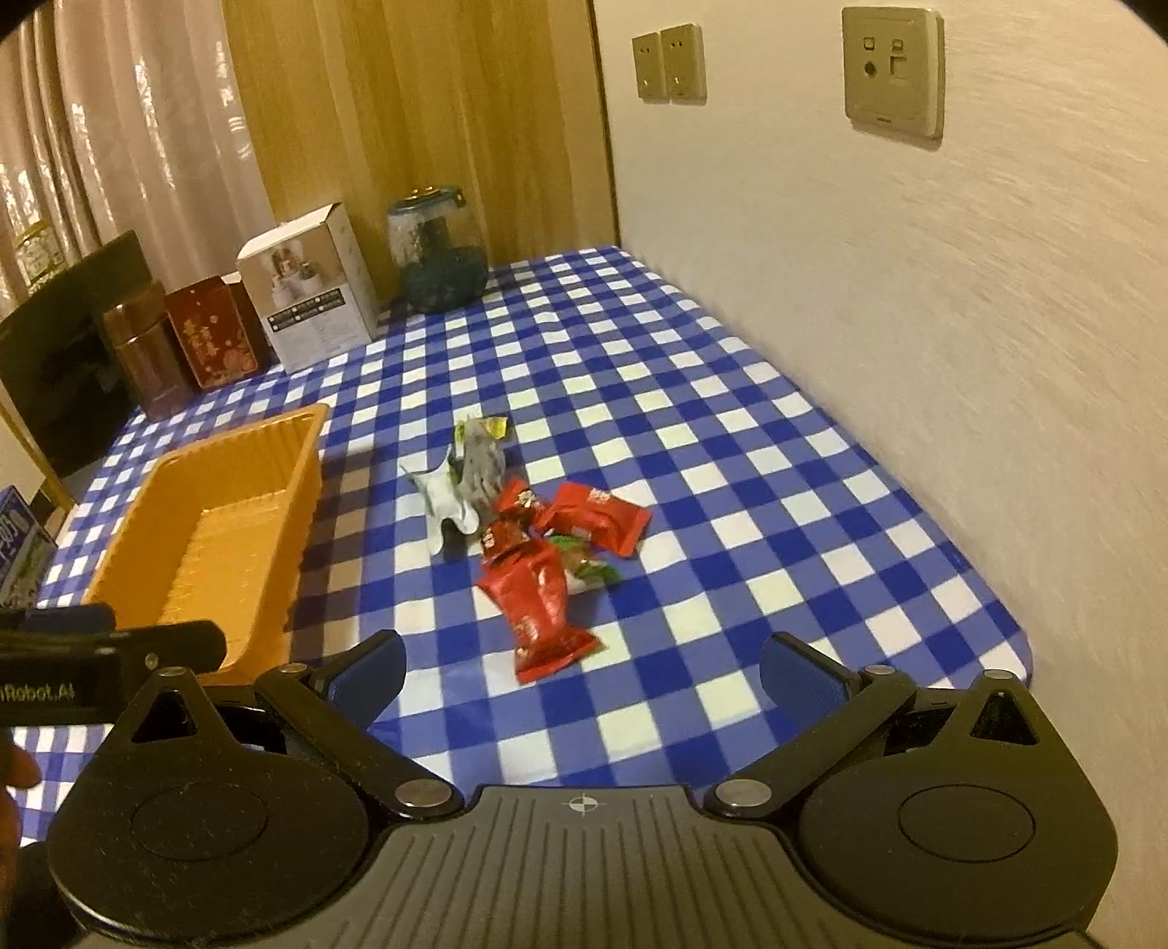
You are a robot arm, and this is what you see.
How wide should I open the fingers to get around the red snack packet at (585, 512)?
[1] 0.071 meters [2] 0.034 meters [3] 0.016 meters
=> 2
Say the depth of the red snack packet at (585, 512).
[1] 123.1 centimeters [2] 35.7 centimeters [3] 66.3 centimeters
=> 2
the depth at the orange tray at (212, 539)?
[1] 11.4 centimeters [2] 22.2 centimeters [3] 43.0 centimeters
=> 3
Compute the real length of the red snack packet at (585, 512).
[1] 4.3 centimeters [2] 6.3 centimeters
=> 2
